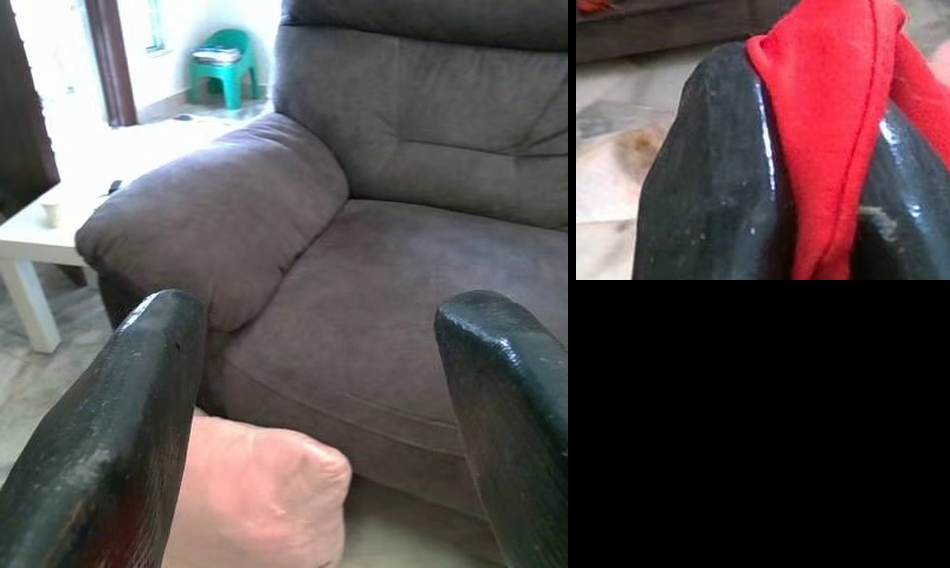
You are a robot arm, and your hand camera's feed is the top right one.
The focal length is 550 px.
Seen from the camera, the spot at pixel 617,133 lies at a depth of 119.6 cm.
Seen from the camera, the spot at pixel 780,123 lies at a depth of 6.5 cm.
Seen from the camera, the spot at pixel 805,89 lies at a depth of 6.7 cm.
Seen from the camera, the spot at pixel 879,114 lies at a depth of 6.5 cm.
Seen from the camera, the spot at pixel 841,46 lies at a depth of 7.1 cm.
Seen from the camera, the spot at pixel 882,19 lies at a depth of 7.5 cm.
